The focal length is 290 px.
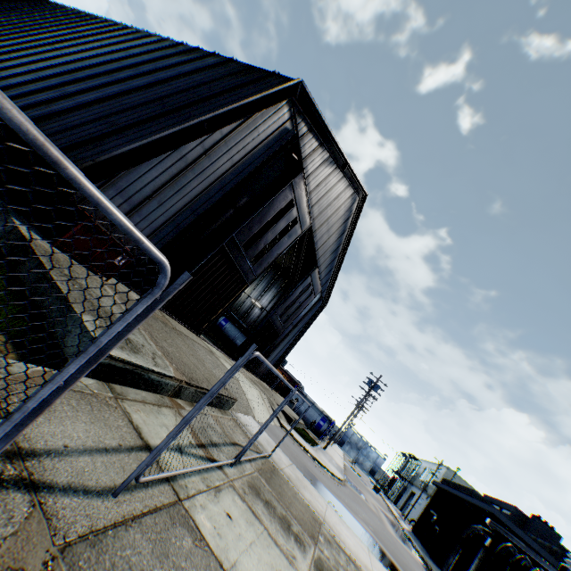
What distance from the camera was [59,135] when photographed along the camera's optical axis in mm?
9430

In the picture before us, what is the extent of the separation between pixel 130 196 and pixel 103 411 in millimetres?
7952

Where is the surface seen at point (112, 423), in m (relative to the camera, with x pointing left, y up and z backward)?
(2.55, -2.03, -4.21)

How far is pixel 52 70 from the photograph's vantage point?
44.4ft

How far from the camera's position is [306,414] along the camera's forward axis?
38.6 meters

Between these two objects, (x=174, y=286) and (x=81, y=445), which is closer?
(x=174, y=286)

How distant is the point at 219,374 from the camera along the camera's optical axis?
40.8 ft

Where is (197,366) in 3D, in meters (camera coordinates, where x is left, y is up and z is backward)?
(2.98, -2.74, -9.69)

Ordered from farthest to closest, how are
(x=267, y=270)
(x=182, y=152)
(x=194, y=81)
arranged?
(x=267, y=270) > (x=194, y=81) > (x=182, y=152)

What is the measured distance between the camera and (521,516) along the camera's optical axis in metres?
26.4

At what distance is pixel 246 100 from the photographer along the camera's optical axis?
10.7 meters

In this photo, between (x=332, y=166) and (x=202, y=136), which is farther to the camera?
(x=332, y=166)

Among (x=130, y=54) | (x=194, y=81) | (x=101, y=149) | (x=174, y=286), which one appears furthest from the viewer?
(x=130, y=54)

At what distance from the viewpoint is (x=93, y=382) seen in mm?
4707

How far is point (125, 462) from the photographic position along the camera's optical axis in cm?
373

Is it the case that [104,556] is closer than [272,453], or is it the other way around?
[104,556]

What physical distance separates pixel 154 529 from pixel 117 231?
9.60 meters

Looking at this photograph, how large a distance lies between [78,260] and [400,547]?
23.5m

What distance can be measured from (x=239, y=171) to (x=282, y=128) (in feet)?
9.56

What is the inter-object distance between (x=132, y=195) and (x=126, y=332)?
9.68 metres

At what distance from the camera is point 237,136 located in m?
11.7

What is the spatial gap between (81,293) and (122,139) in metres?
5.78

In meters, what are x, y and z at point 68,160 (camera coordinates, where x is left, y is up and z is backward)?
(0.90, 0.52, -1.19)
